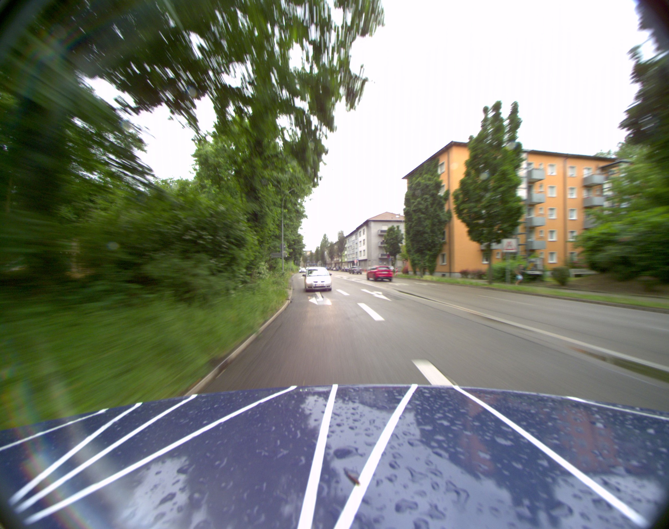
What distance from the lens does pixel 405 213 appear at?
25.8 meters

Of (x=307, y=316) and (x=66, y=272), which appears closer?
(x=66, y=272)

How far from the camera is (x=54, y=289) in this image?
4836 millimetres

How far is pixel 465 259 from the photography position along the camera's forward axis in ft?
88.0

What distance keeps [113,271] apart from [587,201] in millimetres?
45833

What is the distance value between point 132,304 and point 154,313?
1178 mm

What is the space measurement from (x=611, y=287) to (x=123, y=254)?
21.0 meters

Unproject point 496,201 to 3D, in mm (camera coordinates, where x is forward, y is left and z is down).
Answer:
(14294, -9772, -3975)

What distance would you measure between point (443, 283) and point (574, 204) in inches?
998

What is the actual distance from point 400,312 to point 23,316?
842 centimetres

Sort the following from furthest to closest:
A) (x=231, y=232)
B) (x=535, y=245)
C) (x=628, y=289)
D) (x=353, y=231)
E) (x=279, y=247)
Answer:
1. (x=353, y=231)
2. (x=535, y=245)
3. (x=279, y=247)
4. (x=628, y=289)
5. (x=231, y=232)

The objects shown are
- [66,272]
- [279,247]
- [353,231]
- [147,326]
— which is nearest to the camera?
[147,326]

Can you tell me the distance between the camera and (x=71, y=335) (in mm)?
3497

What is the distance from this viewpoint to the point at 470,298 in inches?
455

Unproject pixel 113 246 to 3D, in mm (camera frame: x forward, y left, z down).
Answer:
(6226, 5879, -538)

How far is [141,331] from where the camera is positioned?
4.16 meters

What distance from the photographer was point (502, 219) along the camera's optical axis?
15.9m

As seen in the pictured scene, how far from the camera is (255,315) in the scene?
6.80m

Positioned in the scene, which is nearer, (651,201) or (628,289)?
(651,201)

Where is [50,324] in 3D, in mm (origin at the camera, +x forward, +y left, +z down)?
(3794, 4612, 919)

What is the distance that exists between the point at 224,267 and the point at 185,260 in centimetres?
108

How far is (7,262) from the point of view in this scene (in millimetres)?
2762

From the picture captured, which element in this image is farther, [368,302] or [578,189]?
[578,189]
